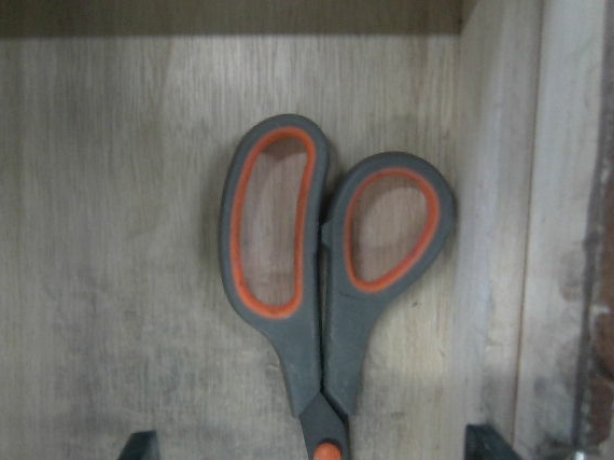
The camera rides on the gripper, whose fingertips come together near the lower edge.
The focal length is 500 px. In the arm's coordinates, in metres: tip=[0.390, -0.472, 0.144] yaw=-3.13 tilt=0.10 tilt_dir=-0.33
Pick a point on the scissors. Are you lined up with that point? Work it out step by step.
Scissors: at (312, 324)
Spot straight below the gripper: (310, 418)
Gap right in the picture ≈ 0.001 m
Gap up in the picture ≈ 0.035 m
Picture right, in the arm's axes = (cos(yaw), sin(yaw)) = (cos(-3.13), sin(-3.13)) = (-1.000, -0.012)
Picture up, in the arm's axes = (-sin(yaw), cos(yaw)) = (0.012, -1.000)
Move = gap right × picture right + gap up × picture up = 0.001 × (-1.000, -0.012) + 0.035 × (0.012, -1.000) = (-0.001, -0.035) m
New position = tip + move = (0.390, -0.472) + (-0.001, -0.035) = (0.389, -0.507) m
Length of the move = √((-0.001)² + (-0.035)²) = 0.035 m
Lined up (within 0.02 m)? 0.035 ≥ 0.02, so no
